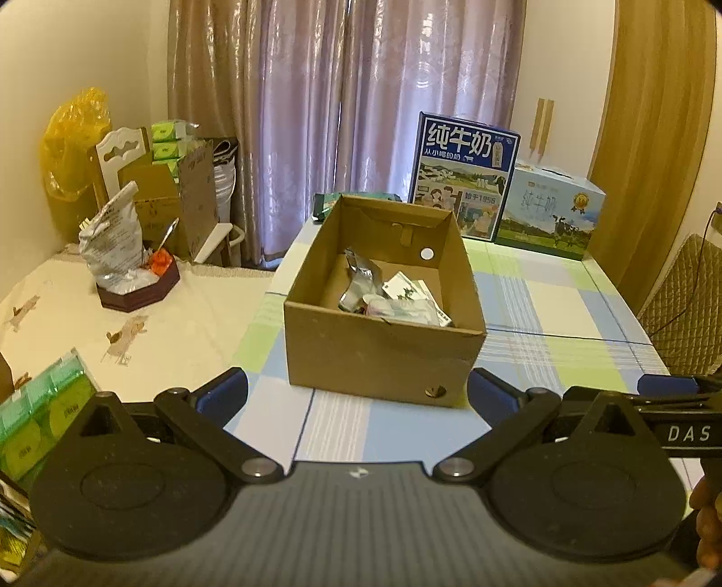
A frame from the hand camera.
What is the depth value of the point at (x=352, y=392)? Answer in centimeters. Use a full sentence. The camera is separated from the point at (x=352, y=392) by 39.4 cm.
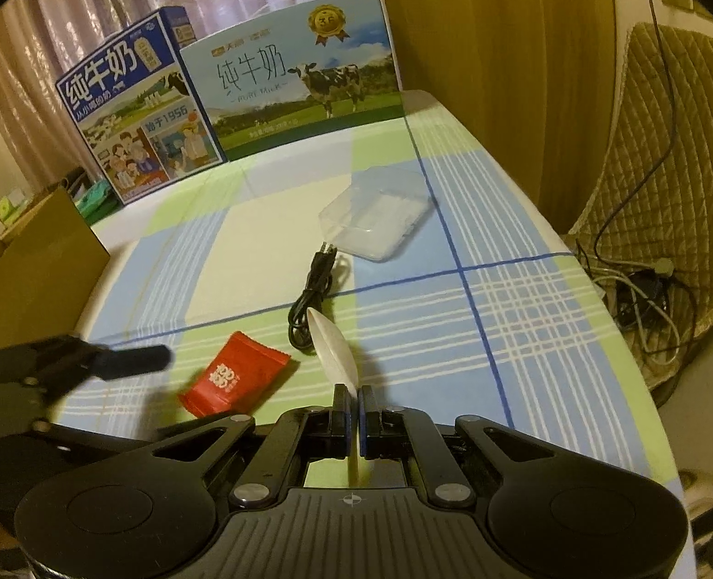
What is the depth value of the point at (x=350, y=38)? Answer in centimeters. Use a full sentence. The camera is separated from the point at (x=350, y=38) by 36.0 cm.
